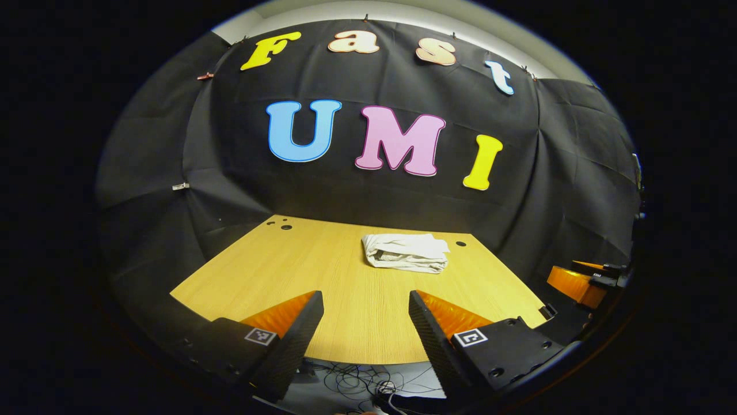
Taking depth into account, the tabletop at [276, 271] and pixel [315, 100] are 74 centimeters apart.
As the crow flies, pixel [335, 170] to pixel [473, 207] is 70 centimeters.
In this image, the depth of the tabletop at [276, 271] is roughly 50 centimeters.
